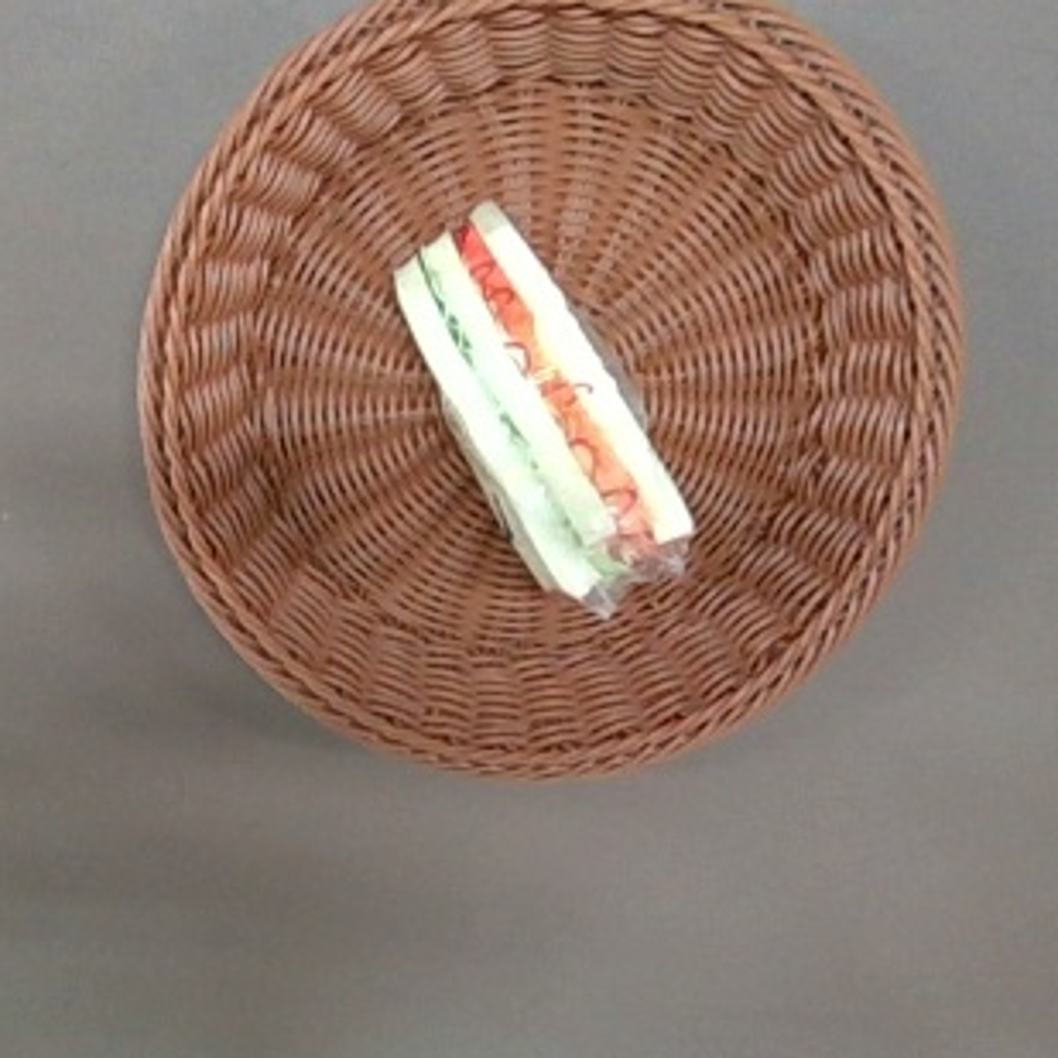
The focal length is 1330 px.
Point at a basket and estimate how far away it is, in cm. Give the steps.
Position in the image: (727, 200)
Opposite edges: (142, 362), (960, 362)
Size in the image = 960 - 142 = 818 px
Physical size: about 28.8 cm
Depth = focal length * physical size / size in the image = 1330 * 28.8 / 818 = 46.8 cm
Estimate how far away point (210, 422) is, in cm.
50.0
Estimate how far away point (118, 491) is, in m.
0.548
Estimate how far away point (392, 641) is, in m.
0.549
